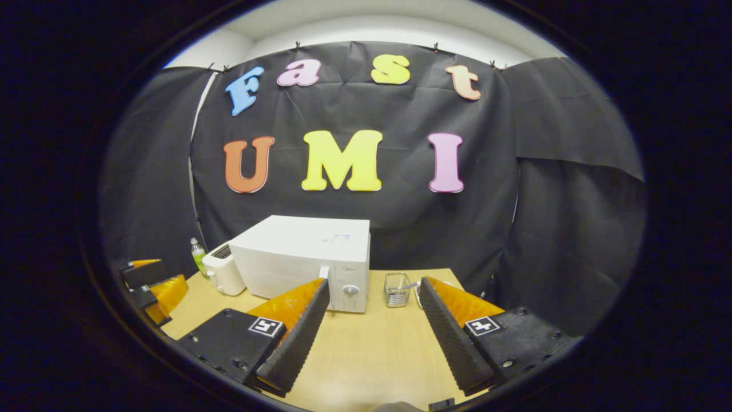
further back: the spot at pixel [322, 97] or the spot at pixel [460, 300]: The spot at pixel [322, 97]
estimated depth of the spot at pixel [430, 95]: 694 millimetres
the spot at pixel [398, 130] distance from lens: 760 millimetres
